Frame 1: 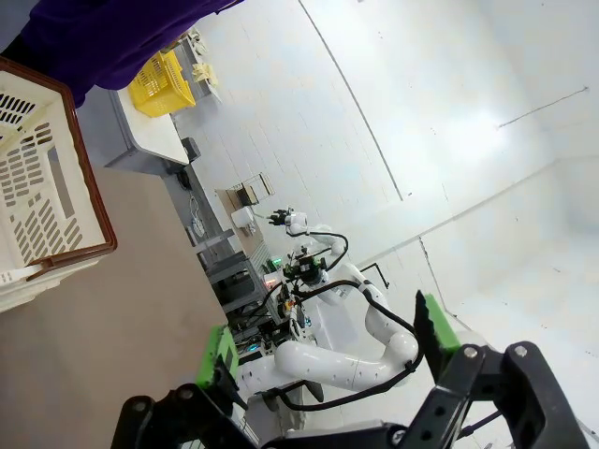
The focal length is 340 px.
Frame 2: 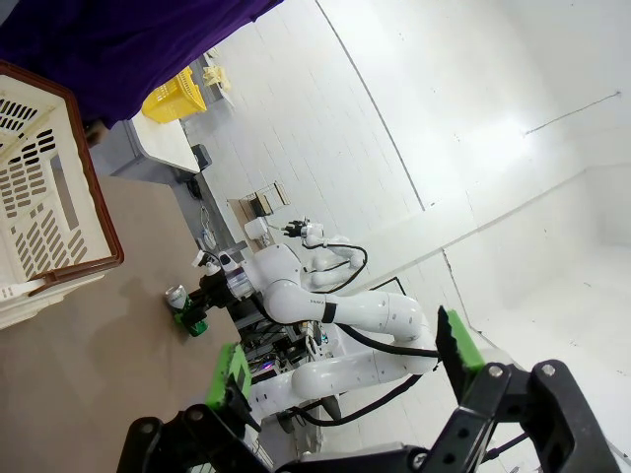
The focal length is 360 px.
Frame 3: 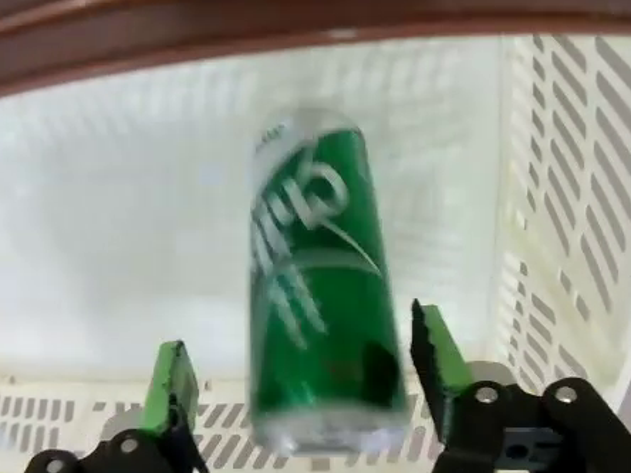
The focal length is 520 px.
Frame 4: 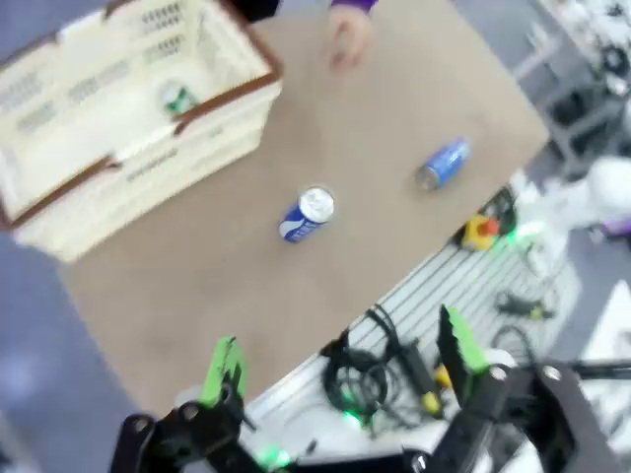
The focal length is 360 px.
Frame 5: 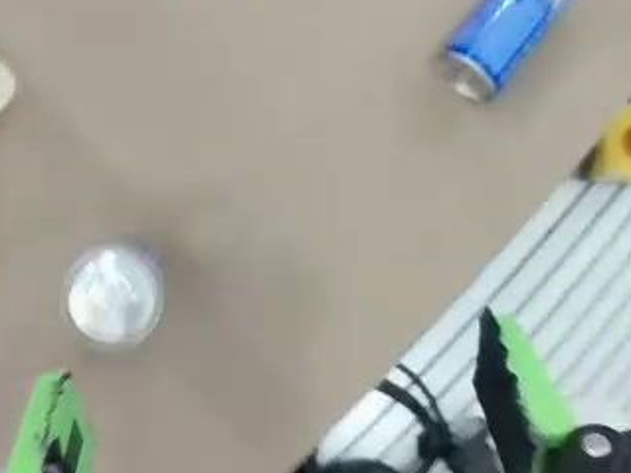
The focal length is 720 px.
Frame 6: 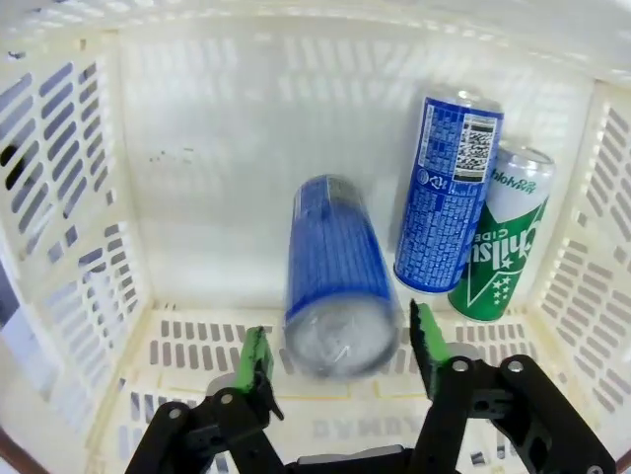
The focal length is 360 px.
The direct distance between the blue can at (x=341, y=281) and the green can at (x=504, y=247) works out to 0.15 m.
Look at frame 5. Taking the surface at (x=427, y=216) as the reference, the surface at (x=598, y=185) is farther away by 0.18 m.
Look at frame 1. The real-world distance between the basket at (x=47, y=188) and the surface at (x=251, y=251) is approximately 2.58 m.
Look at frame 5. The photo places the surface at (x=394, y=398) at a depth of 0.67 m.
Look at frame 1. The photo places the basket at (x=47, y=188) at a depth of 0.38 m.
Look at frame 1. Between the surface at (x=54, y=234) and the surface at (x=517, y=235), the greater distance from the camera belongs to the surface at (x=517, y=235).
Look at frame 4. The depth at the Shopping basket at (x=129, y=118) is 0.53 m.
